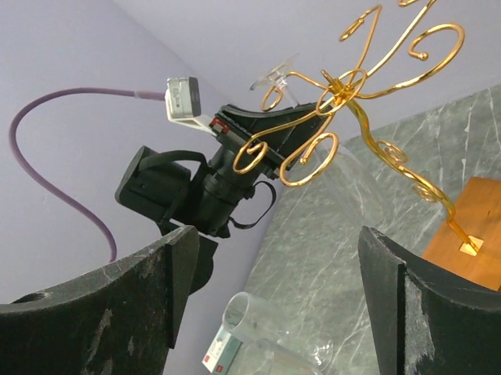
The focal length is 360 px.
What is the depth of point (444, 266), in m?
0.489
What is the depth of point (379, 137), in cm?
80.9
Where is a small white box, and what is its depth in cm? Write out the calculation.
Position in the image: (220, 354)
Edges: (209, 346), (233, 358)
Size in pixels = √((233 - 209)² + (358 - 346)²) = 27 px
Physical size ≈ 5.8 cm
Depth = focal length × physical size / size in pixels = 360 × 5.8 / 27 = 77.3 cm
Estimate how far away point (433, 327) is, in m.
0.073
